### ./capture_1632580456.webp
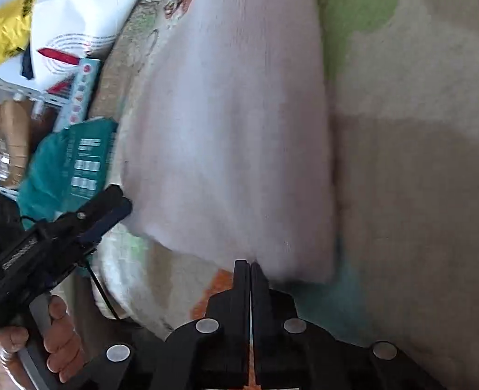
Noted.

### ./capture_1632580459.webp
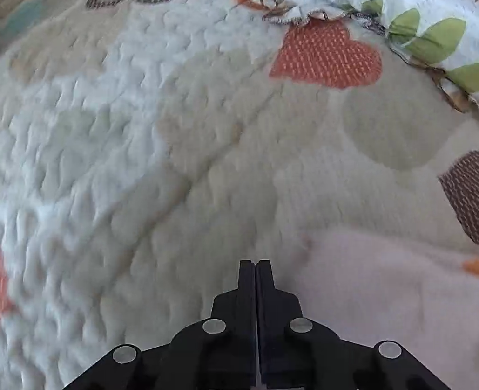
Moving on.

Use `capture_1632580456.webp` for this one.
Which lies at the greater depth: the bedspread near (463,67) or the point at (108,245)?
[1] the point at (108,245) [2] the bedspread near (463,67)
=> [1]
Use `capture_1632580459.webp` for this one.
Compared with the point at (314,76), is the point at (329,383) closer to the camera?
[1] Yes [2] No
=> [1]
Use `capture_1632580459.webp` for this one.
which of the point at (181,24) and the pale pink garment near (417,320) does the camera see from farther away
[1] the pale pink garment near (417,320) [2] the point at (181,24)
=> [2]
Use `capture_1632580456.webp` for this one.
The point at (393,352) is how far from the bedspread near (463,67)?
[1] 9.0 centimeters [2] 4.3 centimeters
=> [1]
